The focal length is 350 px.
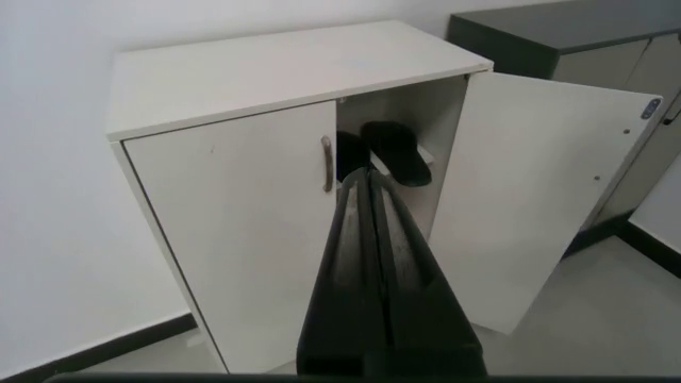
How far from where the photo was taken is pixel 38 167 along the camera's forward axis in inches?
26.38

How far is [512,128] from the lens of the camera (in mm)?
663

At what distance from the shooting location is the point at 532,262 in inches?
33.45

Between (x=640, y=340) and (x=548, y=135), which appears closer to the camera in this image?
(x=548, y=135)

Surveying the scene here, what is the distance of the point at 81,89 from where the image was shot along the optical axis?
24.58 inches

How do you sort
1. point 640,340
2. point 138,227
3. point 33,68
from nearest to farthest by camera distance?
point 33,68
point 138,227
point 640,340

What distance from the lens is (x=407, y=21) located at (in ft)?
2.737

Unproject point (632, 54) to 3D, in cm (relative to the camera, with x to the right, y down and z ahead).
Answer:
(64.4, -31.2, 75.3)

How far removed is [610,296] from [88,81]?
172.8 centimetres

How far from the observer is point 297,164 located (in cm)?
57.9

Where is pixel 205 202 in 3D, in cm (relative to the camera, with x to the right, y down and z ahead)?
(-22.0, 1.2, 55.5)

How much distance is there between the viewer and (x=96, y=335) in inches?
39.93

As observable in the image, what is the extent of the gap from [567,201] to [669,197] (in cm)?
105.8

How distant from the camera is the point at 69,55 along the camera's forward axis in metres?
0.588

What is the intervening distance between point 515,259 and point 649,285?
3.034ft

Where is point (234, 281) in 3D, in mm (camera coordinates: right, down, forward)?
(-221, 178, 708)

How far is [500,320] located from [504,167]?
22.28 inches

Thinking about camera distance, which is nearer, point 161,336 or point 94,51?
point 94,51

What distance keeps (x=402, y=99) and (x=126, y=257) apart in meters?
0.812

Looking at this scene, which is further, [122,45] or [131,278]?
[131,278]

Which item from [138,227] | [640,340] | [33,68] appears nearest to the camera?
[33,68]

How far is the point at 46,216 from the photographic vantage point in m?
0.733

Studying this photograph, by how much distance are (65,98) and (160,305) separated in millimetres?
682
